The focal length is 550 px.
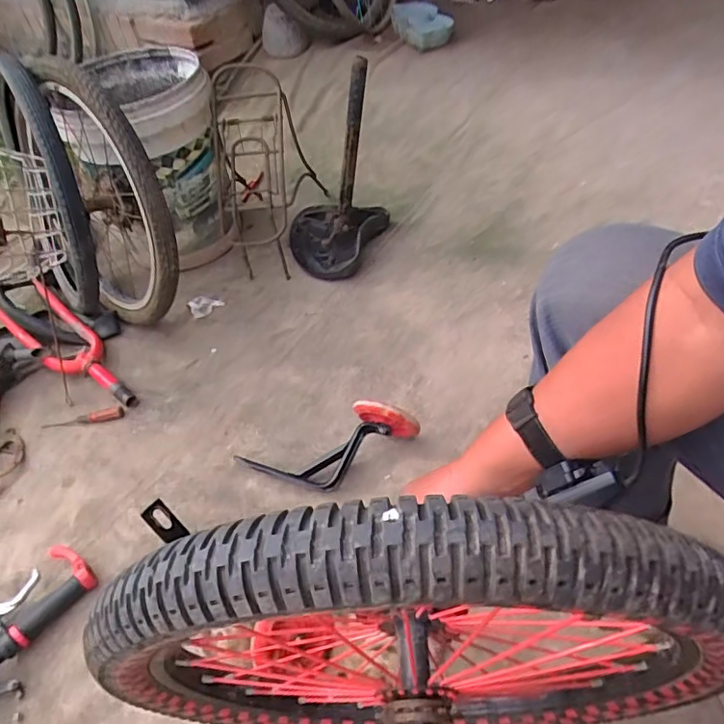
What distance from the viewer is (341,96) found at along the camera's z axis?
1.470 meters

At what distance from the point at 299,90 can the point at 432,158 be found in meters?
0.428

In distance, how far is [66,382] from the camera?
1052mm

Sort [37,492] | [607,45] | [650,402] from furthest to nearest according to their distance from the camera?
[607,45]
[37,492]
[650,402]

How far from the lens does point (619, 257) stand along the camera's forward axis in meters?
0.423

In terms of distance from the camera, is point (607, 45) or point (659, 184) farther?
point (607, 45)

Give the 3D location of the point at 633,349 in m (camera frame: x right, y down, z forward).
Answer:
(0.175, -0.008, 0.358)

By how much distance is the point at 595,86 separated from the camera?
48.76 inches

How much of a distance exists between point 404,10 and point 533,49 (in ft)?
1.127

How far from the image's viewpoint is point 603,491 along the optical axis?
15.32 inches

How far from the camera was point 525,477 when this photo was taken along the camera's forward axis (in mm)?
440

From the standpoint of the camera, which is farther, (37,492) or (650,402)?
(37,492)

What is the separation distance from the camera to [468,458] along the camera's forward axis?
18.07 inches

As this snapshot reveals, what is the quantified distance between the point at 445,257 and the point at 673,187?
0.467 metres

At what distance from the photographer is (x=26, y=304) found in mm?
1235

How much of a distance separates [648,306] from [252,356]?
2.682 feet

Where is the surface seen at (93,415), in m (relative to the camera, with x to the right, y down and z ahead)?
(-0.474, 0.094, 0.975)

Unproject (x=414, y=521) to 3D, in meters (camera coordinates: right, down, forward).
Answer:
(0.026, 0.078, 0.271)

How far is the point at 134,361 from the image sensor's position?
1091 millimetres

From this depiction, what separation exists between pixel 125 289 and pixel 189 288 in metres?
0.199

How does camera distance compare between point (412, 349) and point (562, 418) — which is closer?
point (562, 418)

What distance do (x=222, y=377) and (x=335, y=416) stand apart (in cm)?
24.8

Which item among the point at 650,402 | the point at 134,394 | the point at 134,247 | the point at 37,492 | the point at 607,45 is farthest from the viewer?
the point at 607,45
